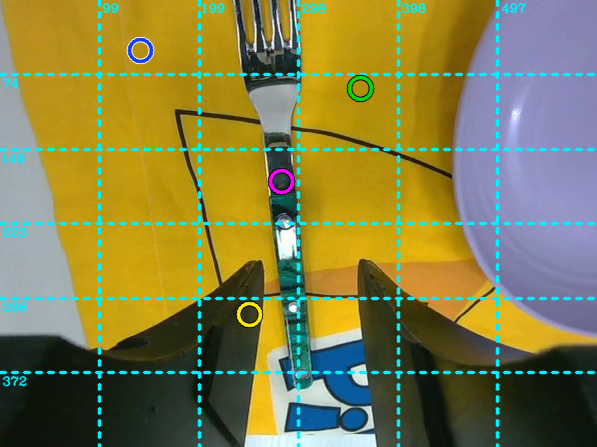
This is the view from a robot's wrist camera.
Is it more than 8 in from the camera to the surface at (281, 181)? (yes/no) No.
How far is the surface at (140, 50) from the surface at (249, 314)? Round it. Approximately 4 in.
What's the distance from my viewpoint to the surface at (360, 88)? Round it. Approximately 6 in.
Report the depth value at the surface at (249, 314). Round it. Approximately 5 in.
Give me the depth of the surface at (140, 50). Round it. Approximately 6 in.
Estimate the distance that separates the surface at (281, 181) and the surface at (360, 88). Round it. Approximately 2 in.
